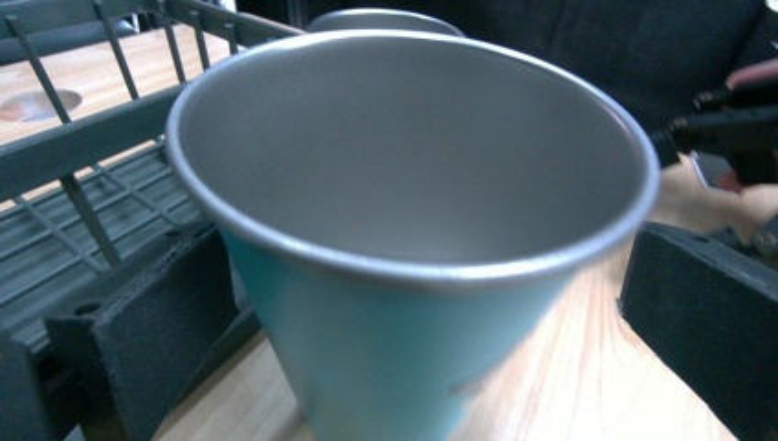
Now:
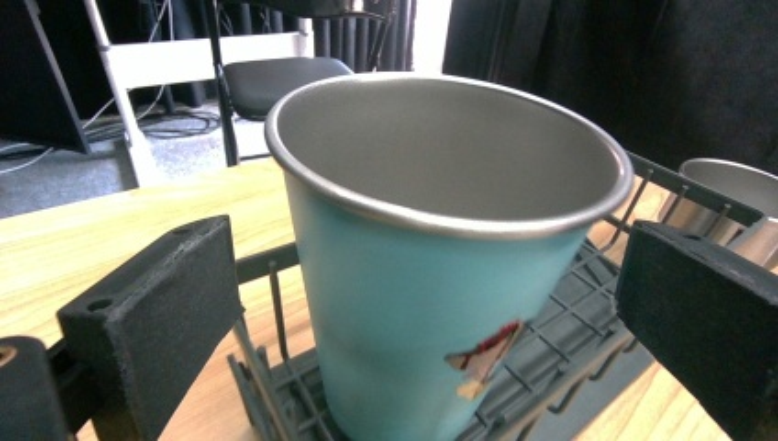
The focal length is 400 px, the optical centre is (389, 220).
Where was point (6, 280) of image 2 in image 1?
out of view
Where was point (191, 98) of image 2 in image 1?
out of view
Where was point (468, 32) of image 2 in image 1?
out of view
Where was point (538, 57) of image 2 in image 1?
out of view
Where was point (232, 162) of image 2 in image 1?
out of view
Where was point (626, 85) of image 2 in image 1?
out of view
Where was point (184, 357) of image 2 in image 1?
on the gripper
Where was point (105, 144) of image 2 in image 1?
out of view
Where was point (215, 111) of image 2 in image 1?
out of view
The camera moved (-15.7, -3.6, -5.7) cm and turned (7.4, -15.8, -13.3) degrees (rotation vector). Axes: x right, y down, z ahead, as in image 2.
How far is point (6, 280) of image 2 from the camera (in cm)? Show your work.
Same point in image 1: out of view, so can't triangulate
Estimated depth ≈ 25.4 cm
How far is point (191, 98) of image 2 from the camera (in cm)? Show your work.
Same point in image 1: out of view, so can't triangulate
Estimated depth ≈ 185.9 cm
